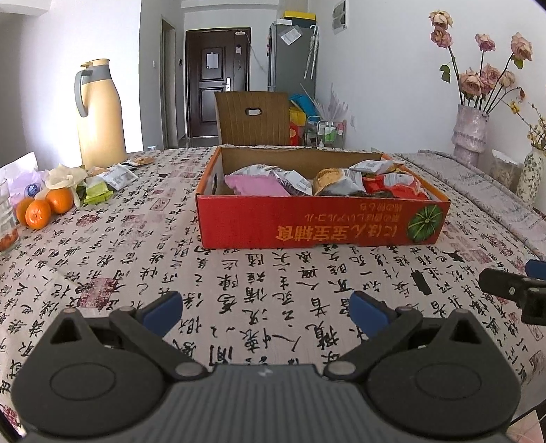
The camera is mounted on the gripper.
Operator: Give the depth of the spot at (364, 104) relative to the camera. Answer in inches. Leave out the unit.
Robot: 67.1
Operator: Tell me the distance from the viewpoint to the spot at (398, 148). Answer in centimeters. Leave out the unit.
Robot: 134.4
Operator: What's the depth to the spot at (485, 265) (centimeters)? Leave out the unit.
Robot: 27.6
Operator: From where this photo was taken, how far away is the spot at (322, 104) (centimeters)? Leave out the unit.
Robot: 263.7
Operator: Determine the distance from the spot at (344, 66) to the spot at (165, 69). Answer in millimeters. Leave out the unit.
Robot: 2729
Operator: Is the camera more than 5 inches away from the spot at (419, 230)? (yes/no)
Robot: yes
